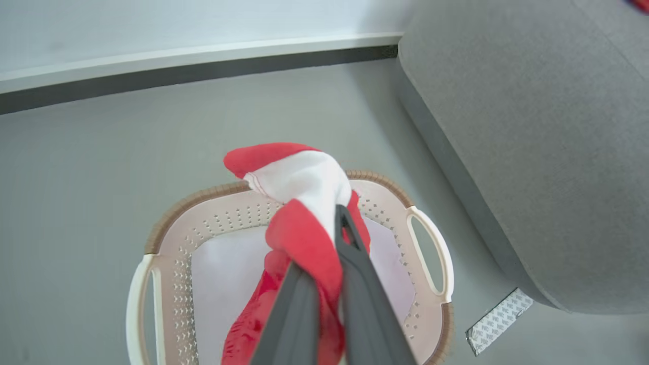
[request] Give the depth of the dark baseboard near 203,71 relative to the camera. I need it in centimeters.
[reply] approximately 46.7 centimeters
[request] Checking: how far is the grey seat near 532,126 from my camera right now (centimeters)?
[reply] approximately 30.9 centimeters
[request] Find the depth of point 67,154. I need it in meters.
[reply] approximately 0.368 meters
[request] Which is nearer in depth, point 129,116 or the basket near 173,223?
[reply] the basket near 173,223
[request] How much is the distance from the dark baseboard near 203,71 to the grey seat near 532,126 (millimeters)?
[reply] approximately 544 millimeters
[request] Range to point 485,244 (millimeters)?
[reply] approximately 494 millimeters
